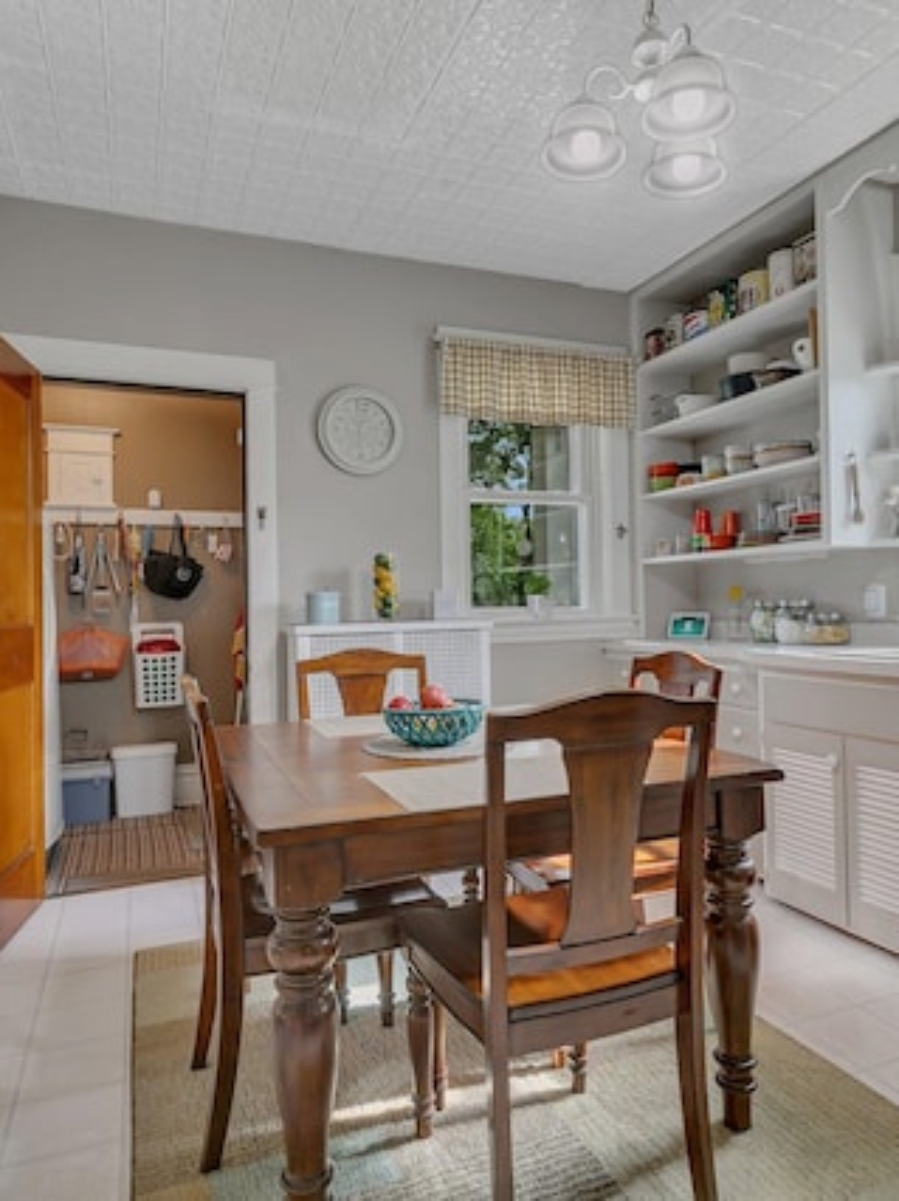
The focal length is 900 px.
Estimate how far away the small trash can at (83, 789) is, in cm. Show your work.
Edge pixels: (87, 760), (87, 824)
Physical size ≈ 32.6 cm
Size in the image = 824 - 760 = 64 px
Distance from the camera = focal length · physical size / size in the image = 900 · 32.6 / 64 = 458.4 cm
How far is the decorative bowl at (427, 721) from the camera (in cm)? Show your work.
Edge pixels: (383, 720), (484, 711)
Physical size ≈ 22.8 cm
Size in the image = √((484 - 383)² + (720 - 711)²) = 101 px
Distance from the camera = focal length · physical size / size in the image = 900 · 22.8 / 101 = 203.2 cm
